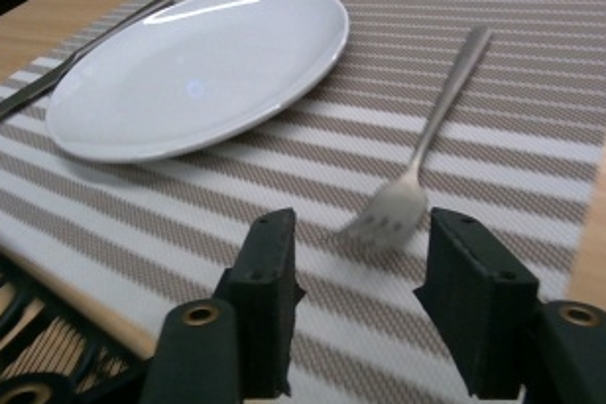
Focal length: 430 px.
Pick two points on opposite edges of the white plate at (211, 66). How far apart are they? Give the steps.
Physical size ~ 19.2 cm
Opposite edges: (54, 138), (343, 7)
Size in the image = sqrt((343 - 54)**2 + (138 - 7)**2) = 317 px
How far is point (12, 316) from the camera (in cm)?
18.6
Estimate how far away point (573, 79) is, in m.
0.21
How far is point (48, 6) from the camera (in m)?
0.49
